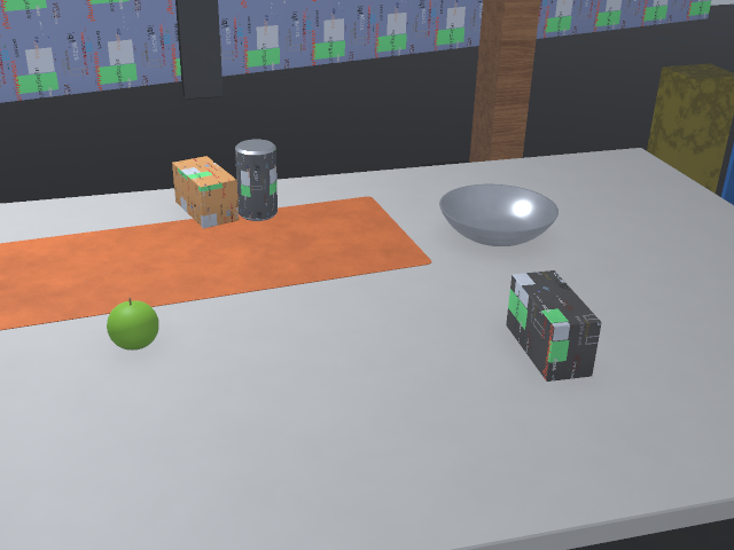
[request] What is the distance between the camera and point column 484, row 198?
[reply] 4.8 ft
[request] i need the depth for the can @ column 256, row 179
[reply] 4.6 ft
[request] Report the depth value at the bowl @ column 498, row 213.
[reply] 4.8 ft
